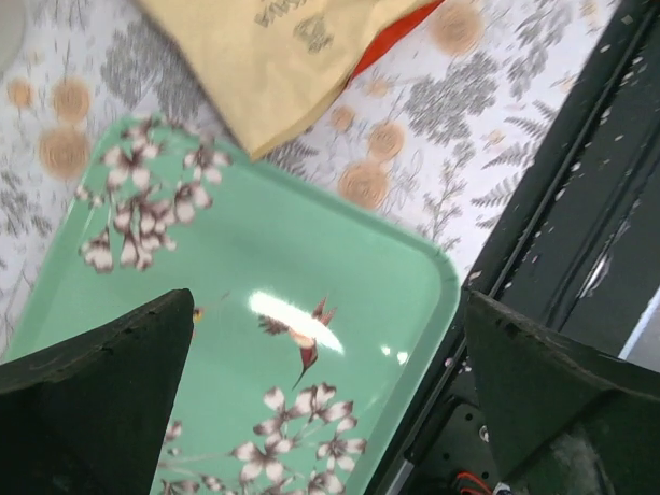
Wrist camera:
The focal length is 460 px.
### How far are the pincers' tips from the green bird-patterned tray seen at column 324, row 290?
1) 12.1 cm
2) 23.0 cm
2)

